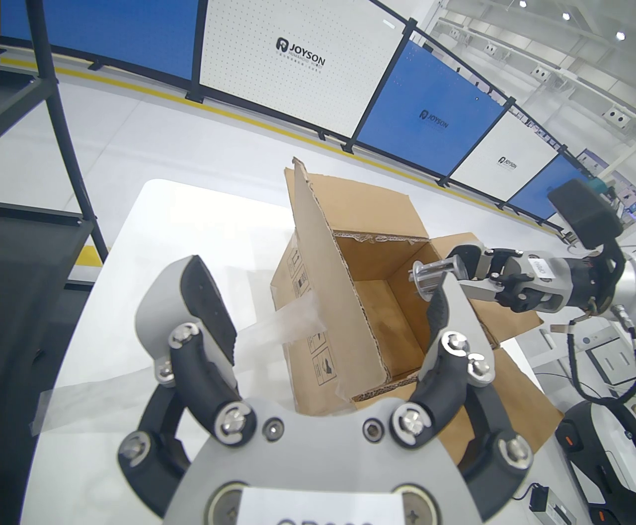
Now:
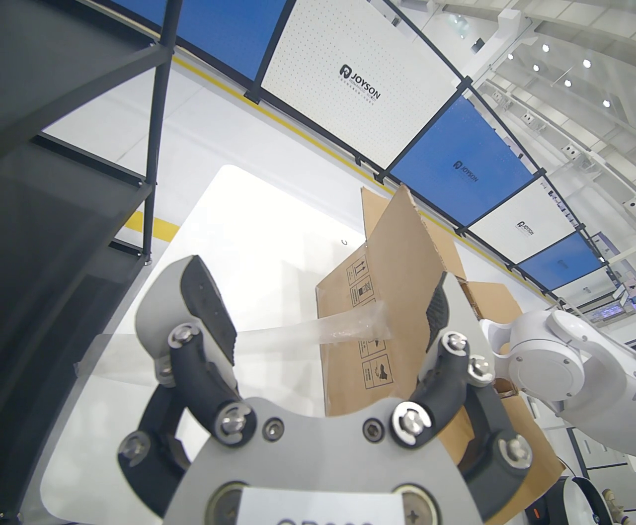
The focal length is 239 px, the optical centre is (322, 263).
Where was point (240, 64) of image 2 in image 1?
[172, 66]
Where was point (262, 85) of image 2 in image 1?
[201, 82]
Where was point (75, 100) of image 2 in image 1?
out of view
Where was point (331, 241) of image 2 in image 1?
[284, 231]
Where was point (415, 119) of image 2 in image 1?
[368, 77]
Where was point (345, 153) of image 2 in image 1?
[306, 131]
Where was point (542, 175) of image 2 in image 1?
[513, 104]
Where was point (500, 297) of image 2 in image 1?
hidden
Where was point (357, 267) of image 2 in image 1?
[293, 257]
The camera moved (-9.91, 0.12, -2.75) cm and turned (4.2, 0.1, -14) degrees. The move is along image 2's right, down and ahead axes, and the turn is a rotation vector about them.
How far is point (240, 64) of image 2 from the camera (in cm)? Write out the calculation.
In image 1: (172, 66)
Lens distortion: too large to triangulate
Depth by eye ≈ 184.4 cm
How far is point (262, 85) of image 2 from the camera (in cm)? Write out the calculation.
In image 1: (201, 82)
Lens distortion: too large to triangulate
Depth by eye ≈ 196.2 cm
